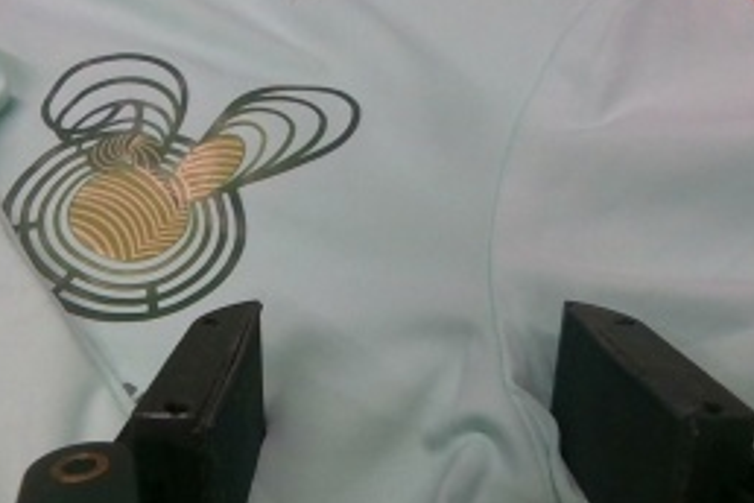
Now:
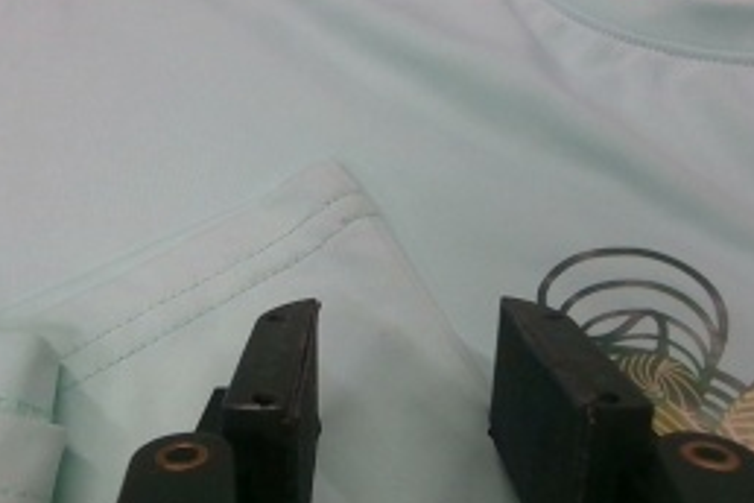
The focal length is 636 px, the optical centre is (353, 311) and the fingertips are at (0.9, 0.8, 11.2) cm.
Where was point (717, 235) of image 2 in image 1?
[191, 38]
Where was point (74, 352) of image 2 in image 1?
out of view
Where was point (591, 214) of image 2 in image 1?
[93, 36]
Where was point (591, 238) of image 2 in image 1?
[86, 50]
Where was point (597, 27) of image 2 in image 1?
out of view
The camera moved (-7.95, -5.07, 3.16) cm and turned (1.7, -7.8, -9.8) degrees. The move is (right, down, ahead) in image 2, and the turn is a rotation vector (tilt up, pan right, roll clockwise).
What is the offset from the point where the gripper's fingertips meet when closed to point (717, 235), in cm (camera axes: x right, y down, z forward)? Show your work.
Same point in image 1: (191, 38)
Lens distortion: small
With the camera's turn undone = (191, 38) rotated by (-1.7, 7.8, 9.8) degrees = (327, 50)
Parallax in x = 327 − 717 = -390 px
Pixels from centre = 327 − 353 = -26 px
Depth = (focal length × move right − pixels from centre × move ahead) / parallax = (636 × (-7.95) − (-26) × 3.16) / (-390) = (-5056.2 − (-82.16)) / (-390) = -4974.04 / (-390) = 12.8 cm
Right of the camera = (x − centre x) × depth / focal length = (717 − 353) × 12.8 / 636 = 7.3 cm
Down from the camera = (y − centre y) × depth / focal length = (235 − 311) × 12.8 / 636 = -1.5 cm
From the fingertips = (right, down, depth) − fingertips = (7.3, -1.5, 12.8) − (0.9, 0.8, 11.2) = (6.4, -2.3, 1.6) cm
Is that point where the fingertips would close? no
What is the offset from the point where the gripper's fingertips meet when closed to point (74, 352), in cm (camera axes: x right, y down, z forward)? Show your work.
Same point in image 1: out of view, so can't triangulate
Depth ≈ 12.1 cm
Right of the camera = (x − centre x) × depth / focal length = (74 − 353) × 12.1 / 636 = -5.3 cm
Down from the camera = (y − centre y) × depth / focal length = (352 − 311) × 12.1 / 636 = 0.8 cm
From the fingertips = (right, down, depth) − fingertips = (-5.3, 0.8, 12.1) − (0.9, 0.8, 11.2) = (-6.2, 0.0, 0.9) cm
Is that point where the fingertips would close? no
